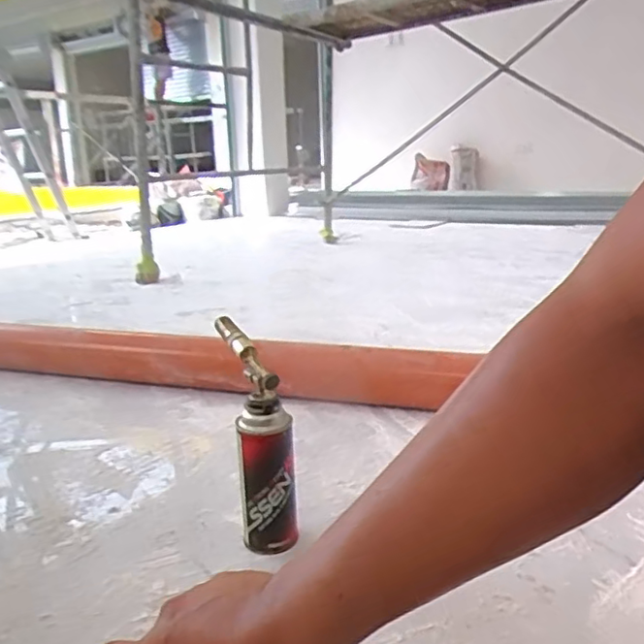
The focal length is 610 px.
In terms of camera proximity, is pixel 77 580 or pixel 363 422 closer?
pixel 77 580

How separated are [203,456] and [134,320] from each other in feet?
3.736

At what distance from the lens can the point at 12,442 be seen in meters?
1.087

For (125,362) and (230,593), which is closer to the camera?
(230,593)

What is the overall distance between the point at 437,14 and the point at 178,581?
8.501 feet

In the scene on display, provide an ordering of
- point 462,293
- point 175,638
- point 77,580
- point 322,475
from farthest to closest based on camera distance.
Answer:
1. point 462,293
2. point 322,475
3. point 77,580
4. point 175,638

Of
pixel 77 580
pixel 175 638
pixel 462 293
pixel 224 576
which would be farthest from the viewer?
pixel 462 293

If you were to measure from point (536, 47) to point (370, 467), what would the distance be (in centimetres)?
226.6

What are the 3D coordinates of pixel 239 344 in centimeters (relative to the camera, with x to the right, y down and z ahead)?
(-9.9, 2.7, 72.6)

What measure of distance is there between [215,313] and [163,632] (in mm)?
1617

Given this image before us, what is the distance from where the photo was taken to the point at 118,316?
206.1 centimetres

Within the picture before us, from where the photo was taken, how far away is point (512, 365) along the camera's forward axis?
11.61 inches

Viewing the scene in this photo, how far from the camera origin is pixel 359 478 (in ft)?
2.875

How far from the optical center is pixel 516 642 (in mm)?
573

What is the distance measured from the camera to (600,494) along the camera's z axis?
0.291 metres

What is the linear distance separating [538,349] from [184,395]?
103.5 cm

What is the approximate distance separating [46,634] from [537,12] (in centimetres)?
265.7

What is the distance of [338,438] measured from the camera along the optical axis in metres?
1.017

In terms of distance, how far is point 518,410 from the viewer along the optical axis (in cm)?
28.6

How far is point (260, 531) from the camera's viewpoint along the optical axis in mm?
727

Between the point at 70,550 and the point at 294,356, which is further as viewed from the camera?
the point at 294,356

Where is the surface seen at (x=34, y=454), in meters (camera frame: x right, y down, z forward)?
(-0.483, 0.222, 1.019)

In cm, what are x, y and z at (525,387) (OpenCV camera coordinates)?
(9.5, 3.1, 28.5)
